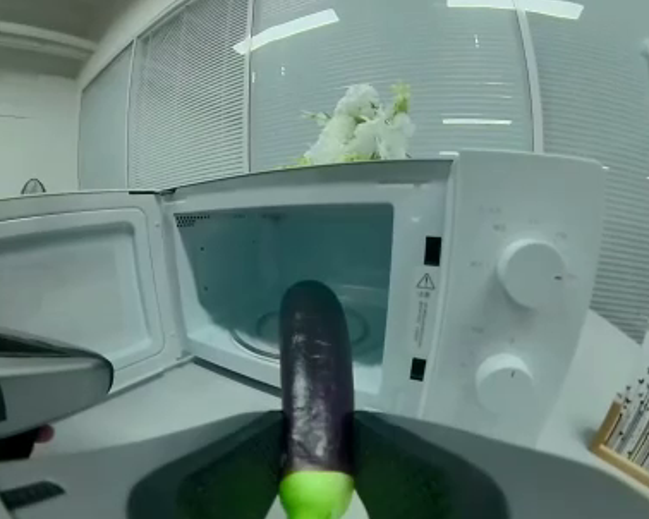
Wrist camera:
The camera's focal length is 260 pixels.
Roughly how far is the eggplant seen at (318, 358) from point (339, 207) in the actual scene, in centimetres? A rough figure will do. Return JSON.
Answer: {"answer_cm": 14}
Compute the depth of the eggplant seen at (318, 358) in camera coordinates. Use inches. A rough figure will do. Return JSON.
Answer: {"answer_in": 5}
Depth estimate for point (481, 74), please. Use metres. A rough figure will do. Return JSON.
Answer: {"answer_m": 0.69}
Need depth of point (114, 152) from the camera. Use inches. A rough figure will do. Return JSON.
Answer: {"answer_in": 60}
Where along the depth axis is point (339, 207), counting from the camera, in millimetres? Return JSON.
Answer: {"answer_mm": 225}
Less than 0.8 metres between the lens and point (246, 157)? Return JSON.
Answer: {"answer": false}
